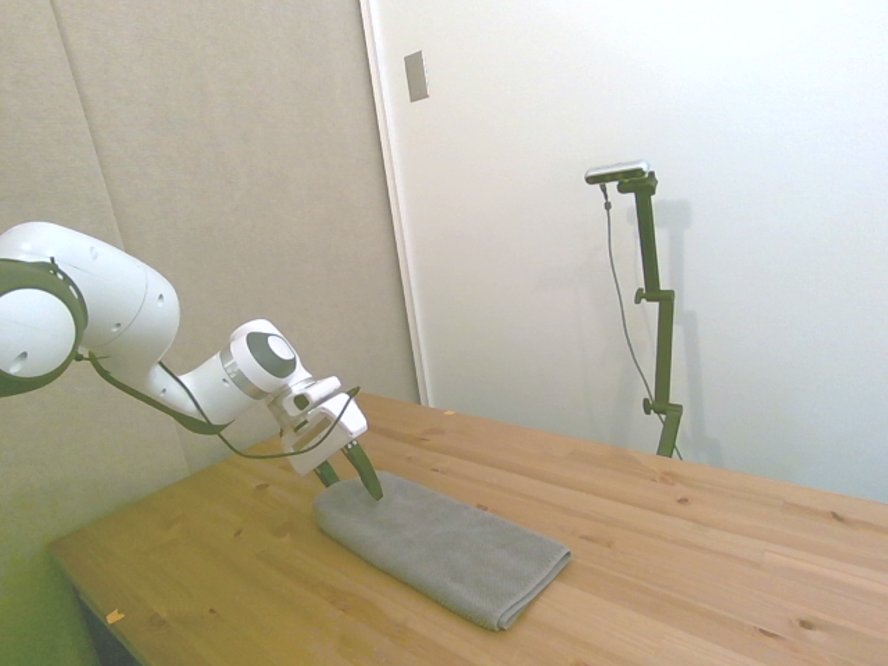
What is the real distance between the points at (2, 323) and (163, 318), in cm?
20.3
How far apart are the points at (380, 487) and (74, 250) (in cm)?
53.6
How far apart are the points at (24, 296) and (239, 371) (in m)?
0.373
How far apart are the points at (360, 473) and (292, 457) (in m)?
0.154
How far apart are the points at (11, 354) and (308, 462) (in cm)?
55.7
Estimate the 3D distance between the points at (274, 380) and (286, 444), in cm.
18.6
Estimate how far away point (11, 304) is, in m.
0.410
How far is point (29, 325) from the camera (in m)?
0.417
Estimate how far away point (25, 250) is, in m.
0.497
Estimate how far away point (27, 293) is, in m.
0.422
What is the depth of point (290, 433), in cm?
92.3
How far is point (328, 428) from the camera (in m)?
0.857
